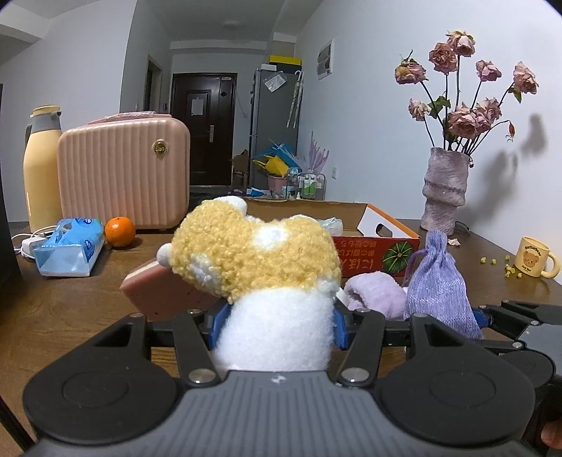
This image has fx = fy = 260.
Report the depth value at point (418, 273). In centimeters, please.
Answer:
21.2
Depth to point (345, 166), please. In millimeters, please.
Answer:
1797
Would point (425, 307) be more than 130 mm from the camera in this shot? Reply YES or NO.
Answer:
YES
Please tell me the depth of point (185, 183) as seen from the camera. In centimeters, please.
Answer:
52.6
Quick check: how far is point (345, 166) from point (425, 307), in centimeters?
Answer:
173.9
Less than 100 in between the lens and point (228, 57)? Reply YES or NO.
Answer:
NO
